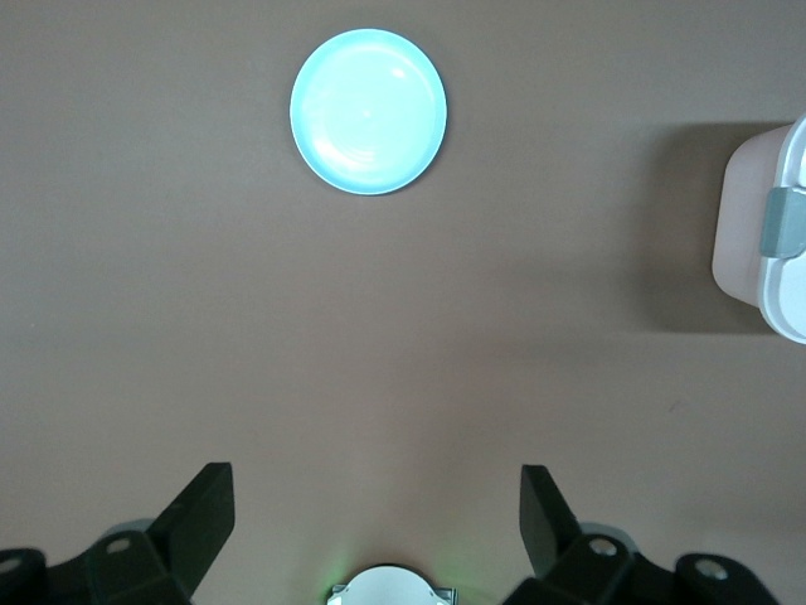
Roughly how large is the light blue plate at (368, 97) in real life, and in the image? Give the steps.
True span ≈ 18.6 cm
Opposite edges: (332, 184), (404, 39)
Span in pixels = √((404 − 332)² + (184 − 39)²) = 162 px
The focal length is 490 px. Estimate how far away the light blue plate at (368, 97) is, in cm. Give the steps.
Depth = focal length × true span ÷ span in pixels = 490 × 18.6 ÷ 162 = 56.3 cm
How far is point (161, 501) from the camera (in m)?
0.715
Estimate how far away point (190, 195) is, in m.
0.619
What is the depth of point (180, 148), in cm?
60.7
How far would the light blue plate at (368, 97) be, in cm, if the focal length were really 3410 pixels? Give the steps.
Depth = focal length × true span ÷ span in pixels = 3410 × 18.6 ÷ 162 = 391.5 cm
